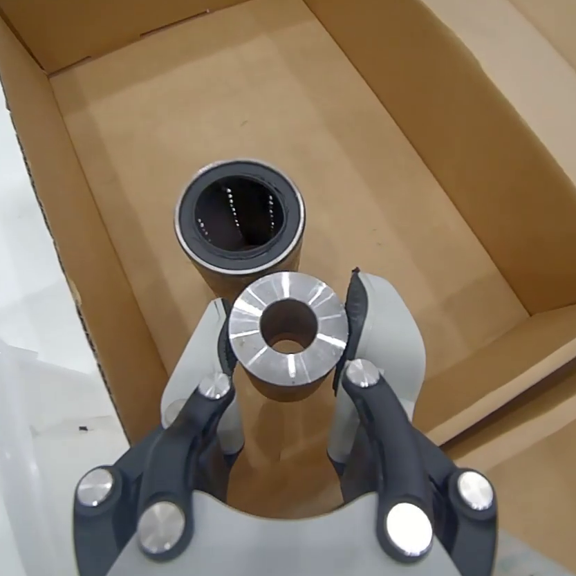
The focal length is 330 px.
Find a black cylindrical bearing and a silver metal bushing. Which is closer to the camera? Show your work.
Black cylindrical bearing: pixel (242, 211), depth ≈ 14.1 cm
Silver metal bushing: pixel (281, 366), depth ≈ 10.2 cm
Depths: 10.2 < 14.1
Closer to the camera: silver metal bushing
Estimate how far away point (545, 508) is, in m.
0.17
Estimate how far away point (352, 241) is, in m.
0.20
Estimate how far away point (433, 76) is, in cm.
17.8
